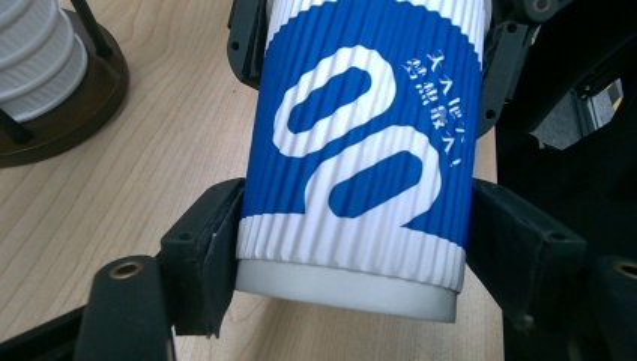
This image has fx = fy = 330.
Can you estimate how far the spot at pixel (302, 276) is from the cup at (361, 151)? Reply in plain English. In the real scene, the cup at (361, 151) and the spot at pixel (302, 276) are separated by 0.027 metres, point to point.
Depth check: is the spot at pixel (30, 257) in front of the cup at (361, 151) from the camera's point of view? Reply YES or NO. NO
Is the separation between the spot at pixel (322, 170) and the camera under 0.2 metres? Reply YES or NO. YES
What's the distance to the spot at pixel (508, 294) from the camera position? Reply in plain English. In camera coordinates, the spot at pixel (508, 294) has a depth of 0.075 metres.
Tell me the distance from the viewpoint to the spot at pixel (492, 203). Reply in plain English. The camera sees the spot at pixel (492, 203) at a depth of 0.082 metres.
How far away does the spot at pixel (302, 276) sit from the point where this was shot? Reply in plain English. The estimated depth of the spot at pixel (302, 276) from the camera is 0.064 metres.
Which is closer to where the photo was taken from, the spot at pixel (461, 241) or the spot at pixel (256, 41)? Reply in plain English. In the comparison between the spot at pixel (461, 241) and the spot at pixel (256, 41), the closer to the camera is the spot at pixel (461, 241).
